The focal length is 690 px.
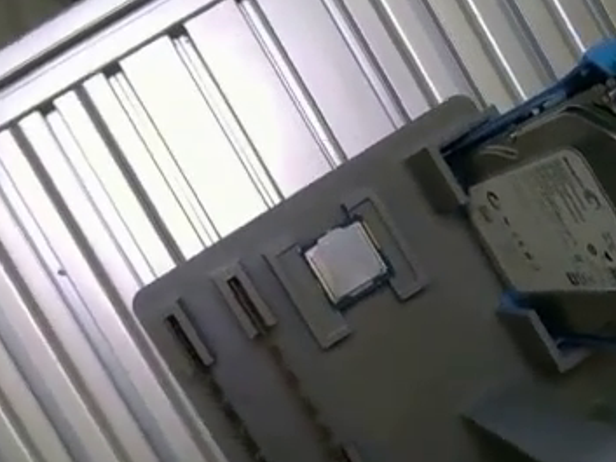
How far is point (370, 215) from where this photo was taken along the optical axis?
357 millimetres

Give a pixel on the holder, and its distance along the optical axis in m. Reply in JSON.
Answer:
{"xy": [435, 391], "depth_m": 0.364}

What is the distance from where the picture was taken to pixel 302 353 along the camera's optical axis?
0.35m

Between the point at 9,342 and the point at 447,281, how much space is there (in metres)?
0.23

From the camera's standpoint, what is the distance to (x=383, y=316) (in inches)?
14.28

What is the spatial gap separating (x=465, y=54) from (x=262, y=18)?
108mm

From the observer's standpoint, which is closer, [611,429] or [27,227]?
[611,429]

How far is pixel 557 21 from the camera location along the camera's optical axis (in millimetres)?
393

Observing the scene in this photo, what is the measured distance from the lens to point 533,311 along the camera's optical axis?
1.104 feet

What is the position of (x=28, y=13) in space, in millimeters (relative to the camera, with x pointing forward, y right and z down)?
(1136, -463, -362)

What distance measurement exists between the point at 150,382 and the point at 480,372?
17.3 centimetres

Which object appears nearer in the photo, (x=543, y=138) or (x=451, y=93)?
(x=543, y=138)

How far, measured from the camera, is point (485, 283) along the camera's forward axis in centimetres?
37.0

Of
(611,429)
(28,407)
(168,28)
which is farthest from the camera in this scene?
(168,28)

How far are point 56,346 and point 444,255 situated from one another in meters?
0.21

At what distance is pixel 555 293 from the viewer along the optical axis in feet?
1.06

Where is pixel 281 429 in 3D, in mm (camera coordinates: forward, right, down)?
(351, -14, 103)

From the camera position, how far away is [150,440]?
0.35 meters
